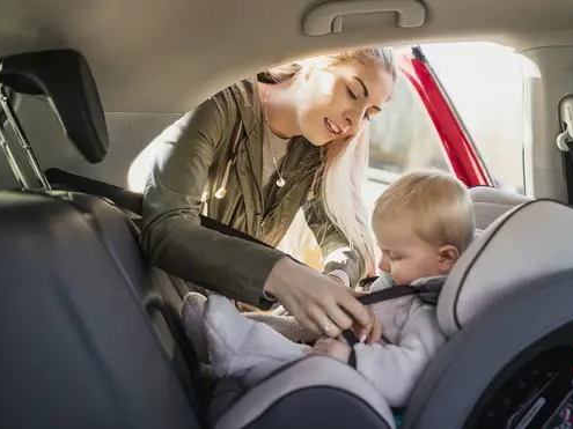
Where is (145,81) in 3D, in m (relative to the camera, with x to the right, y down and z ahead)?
(-0.29, -0.27, 1.52)

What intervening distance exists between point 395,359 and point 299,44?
2.41ft

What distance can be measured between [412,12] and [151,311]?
0.83m

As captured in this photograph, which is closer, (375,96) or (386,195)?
(386,195)

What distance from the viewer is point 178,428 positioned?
104cm

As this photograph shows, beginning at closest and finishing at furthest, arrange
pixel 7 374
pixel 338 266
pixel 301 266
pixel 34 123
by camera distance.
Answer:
pixel 7 374, pixel 301 266, pixel 34 123, pixel 338 266

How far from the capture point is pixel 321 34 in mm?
1520

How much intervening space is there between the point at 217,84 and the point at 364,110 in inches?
12.9

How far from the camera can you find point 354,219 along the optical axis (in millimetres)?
1829

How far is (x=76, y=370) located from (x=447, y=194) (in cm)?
68

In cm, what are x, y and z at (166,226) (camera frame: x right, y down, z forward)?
(-20, 2, 122)

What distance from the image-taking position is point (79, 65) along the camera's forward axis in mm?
1115

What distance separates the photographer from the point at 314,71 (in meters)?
1.62

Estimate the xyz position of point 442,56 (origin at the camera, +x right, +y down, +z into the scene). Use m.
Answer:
(0.53, -0.53, 2.43)

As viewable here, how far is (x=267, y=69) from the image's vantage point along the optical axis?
1.63 m

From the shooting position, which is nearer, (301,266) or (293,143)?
(301,266)

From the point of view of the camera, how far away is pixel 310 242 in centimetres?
197

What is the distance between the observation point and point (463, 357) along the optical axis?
1.02 metres

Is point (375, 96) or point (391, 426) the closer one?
point (391, 426)

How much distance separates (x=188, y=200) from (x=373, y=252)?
63 centimetres

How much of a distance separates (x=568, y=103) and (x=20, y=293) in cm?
135

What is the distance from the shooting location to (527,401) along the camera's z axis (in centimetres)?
109

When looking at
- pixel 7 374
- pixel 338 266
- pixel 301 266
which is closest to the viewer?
pixel 7 374
